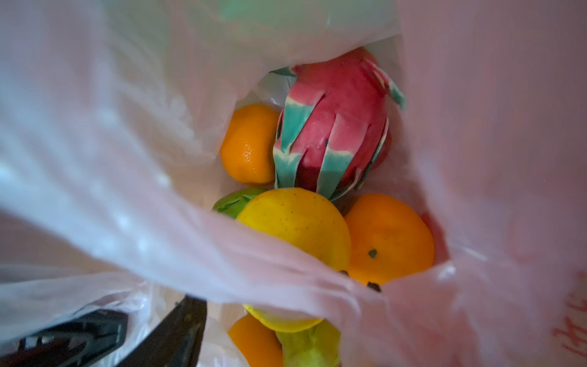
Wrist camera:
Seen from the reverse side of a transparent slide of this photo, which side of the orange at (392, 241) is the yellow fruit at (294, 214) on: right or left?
right
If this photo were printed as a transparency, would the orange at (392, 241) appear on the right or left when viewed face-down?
left
